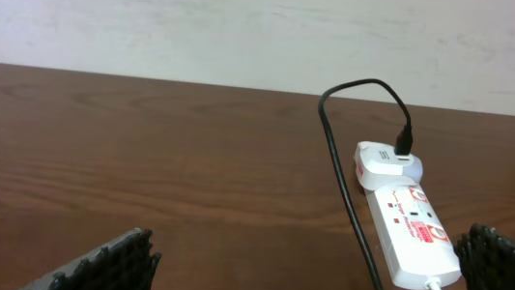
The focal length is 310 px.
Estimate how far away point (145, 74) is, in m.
0.583
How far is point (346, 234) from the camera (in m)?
0.313
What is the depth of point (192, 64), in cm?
57.8
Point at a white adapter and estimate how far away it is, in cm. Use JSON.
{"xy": [416, 246], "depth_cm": 27.5}
